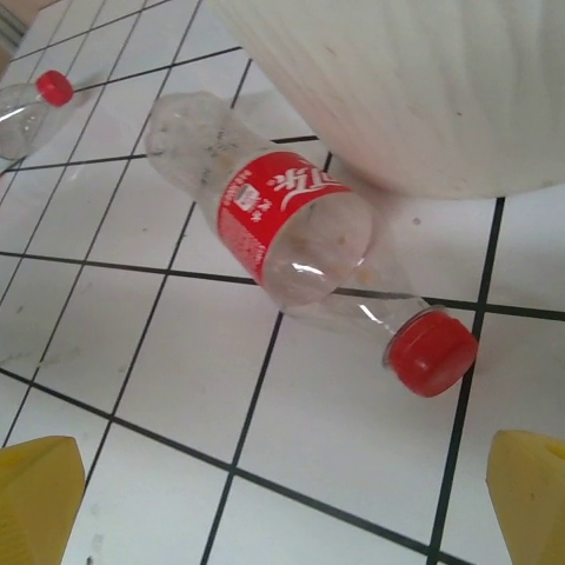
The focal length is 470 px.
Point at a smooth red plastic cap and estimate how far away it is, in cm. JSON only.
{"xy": [434, 350], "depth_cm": 16.0}
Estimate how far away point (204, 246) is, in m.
0.307
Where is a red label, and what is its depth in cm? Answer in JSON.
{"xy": [278, 183], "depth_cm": 20.5}
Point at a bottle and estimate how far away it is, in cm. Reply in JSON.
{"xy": [310, 240], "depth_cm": 19.8}
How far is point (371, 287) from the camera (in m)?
0.221
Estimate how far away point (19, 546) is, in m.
0.072
